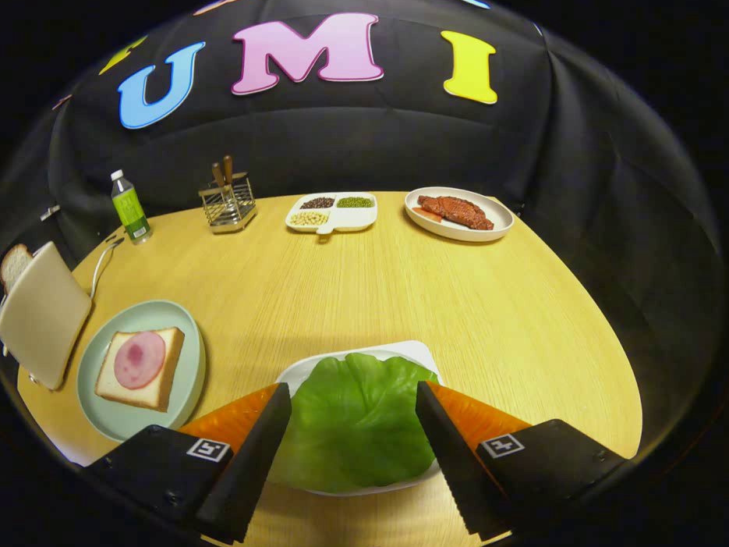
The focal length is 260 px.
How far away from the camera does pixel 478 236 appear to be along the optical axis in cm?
35.6

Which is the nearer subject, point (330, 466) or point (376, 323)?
point (330, 466)

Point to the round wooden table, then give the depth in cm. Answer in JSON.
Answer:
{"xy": [334, 283], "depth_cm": 30.8}

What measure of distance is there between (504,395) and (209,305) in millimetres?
341

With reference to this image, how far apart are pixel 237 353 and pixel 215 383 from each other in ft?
0.143

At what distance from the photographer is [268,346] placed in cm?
22.9

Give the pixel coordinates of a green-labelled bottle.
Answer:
[129, 207]

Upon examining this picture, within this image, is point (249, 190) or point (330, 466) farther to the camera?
point (249, 190)

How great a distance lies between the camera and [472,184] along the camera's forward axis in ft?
2.077

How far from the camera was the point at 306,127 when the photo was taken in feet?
1.644

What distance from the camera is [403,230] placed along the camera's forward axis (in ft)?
1.360

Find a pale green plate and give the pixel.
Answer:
(119,420)

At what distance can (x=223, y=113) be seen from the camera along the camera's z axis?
0.436m

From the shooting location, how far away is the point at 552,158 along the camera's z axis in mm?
533

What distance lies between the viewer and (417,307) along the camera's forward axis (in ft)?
0.887

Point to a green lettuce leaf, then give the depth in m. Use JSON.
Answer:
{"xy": [353, 420], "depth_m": 0.151}

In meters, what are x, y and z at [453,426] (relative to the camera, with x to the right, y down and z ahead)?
(0.040, 0.076, 0.088)

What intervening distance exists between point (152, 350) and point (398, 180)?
2.107 feet

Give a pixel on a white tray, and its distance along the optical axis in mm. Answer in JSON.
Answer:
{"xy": [408, 352], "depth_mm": 209}

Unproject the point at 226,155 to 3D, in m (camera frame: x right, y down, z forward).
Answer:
(-0.348, -0.352, 0.520)

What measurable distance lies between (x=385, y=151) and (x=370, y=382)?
0.585 meters

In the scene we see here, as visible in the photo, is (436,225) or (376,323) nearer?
(376,323)

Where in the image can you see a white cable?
(95, 275)
